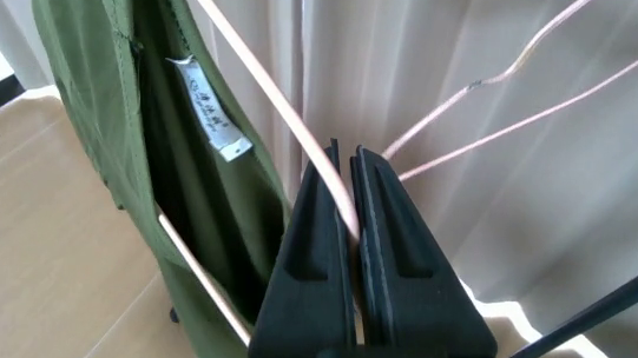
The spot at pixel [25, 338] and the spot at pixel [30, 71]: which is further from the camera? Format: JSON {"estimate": "spot at pixel [30, 71]"}
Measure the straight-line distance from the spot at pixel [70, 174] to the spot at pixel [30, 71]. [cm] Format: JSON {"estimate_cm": 35.7}
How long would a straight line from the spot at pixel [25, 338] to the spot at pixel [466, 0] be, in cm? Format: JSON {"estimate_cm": 129.2}
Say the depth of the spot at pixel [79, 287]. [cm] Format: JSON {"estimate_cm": 108.4}
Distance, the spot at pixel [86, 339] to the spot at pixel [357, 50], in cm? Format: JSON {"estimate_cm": 100.8}
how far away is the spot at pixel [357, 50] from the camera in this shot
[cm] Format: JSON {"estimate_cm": 66.0}
